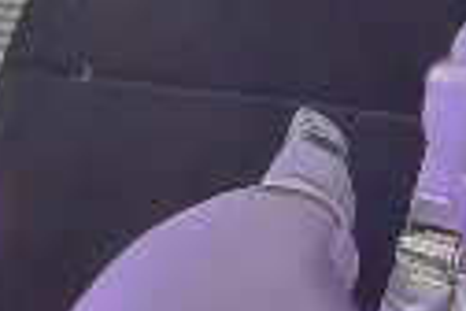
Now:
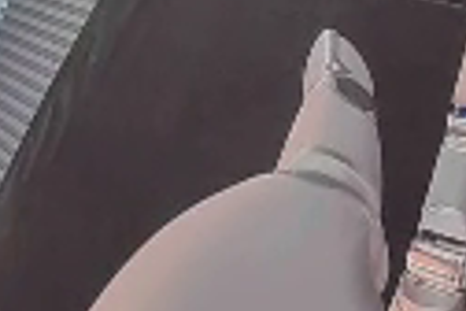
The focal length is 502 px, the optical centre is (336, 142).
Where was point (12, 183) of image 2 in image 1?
out of view
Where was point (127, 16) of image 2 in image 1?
out of view
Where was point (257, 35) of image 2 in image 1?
[127, 152]
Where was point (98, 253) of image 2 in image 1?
out of view
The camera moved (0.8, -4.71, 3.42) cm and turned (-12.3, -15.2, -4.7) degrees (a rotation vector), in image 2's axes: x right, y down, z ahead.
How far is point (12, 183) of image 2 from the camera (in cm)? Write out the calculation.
Match in image 1: out of view, so can't triangulate
Estimated depth ≈ 103.8 cm
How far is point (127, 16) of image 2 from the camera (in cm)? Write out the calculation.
Match in image 1: out of view, so can't triangulate
Estimated depth ≈ 104.3 cm
